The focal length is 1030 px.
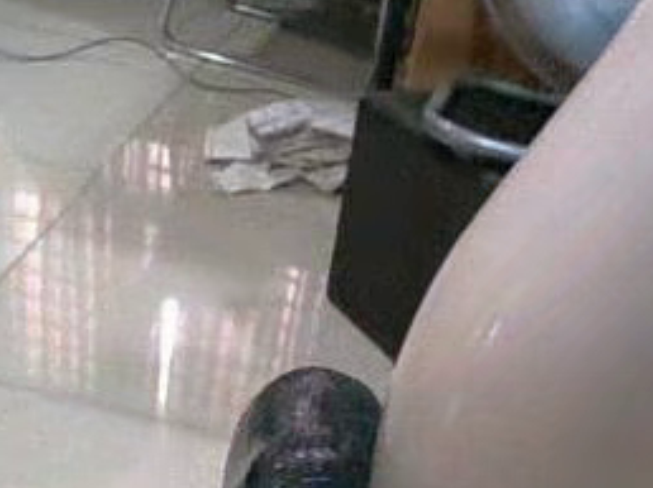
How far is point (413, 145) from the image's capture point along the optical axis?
1134 mm

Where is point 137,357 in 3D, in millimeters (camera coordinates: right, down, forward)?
(-211, 129, 1159)

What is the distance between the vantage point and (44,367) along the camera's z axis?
112.3 centimetres

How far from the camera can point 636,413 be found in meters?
0.059

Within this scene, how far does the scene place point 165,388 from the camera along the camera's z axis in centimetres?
112.2

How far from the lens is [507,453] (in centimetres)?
6.1

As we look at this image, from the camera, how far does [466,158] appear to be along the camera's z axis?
1.082 meters

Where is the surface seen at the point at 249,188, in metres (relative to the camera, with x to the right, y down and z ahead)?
(-0.114, -0.080, 1.555)

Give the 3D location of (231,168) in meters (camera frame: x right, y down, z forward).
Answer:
(-0.144, -0.113, 1.591)

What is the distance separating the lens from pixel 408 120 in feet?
3.756

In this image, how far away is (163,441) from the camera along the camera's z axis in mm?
1045

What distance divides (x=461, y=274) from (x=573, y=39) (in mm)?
993

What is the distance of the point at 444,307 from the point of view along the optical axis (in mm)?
71

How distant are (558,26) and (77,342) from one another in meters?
0.620
